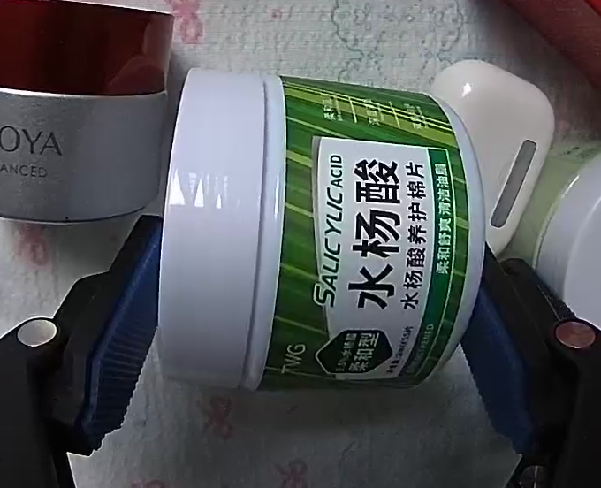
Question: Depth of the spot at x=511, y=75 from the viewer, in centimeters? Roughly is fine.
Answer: 14 cm or so.

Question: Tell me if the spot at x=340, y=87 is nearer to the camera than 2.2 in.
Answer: no

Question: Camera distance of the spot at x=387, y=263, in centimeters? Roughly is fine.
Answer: Approximately 9 cm.

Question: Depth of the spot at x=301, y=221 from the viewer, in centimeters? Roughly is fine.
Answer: Maybe 8 cm.

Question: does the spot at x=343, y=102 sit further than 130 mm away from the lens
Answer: no

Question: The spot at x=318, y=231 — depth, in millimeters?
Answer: Approximately 85 mm.

